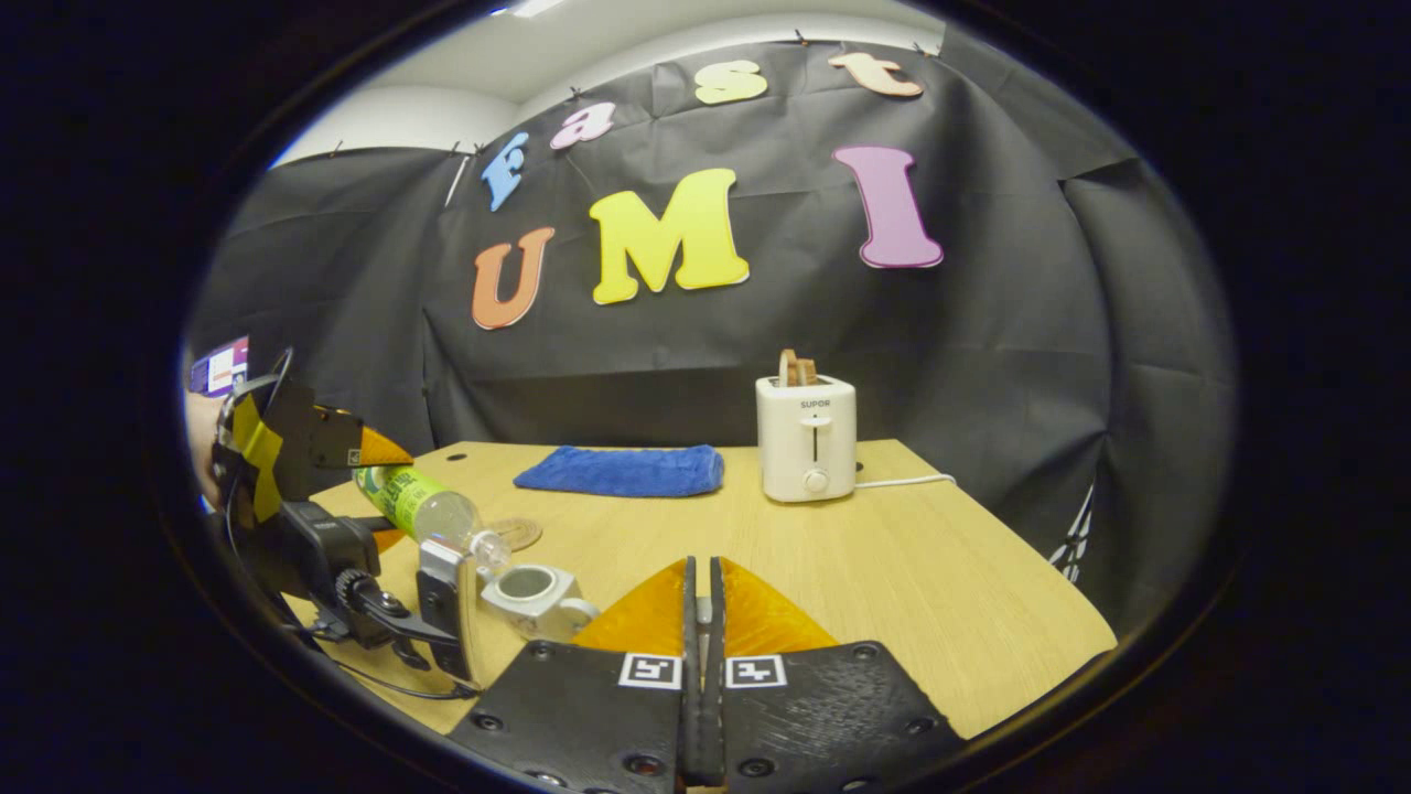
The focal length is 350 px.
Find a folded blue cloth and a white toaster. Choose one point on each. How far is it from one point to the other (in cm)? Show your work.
Folded blue cloth: at (621, 470), depth ≈ 55.8 cm
White toaster: at (806, 437), depth ≈ 41.2 cm
Difference across the image ≈ 27.4 cm
Depth difference = 55.8 − 41.2 = 14.6 cm
Distance = √(difference across the image² + depth difference²) = √(27.4² + 14.6²) = 31.0 cm
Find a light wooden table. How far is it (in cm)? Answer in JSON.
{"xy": [882, 573], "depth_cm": 25.2}
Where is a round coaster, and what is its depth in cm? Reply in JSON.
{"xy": [516, 534], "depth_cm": 35.7}
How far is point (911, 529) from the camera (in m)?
0.316
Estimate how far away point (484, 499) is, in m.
0.467
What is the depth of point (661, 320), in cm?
69.6
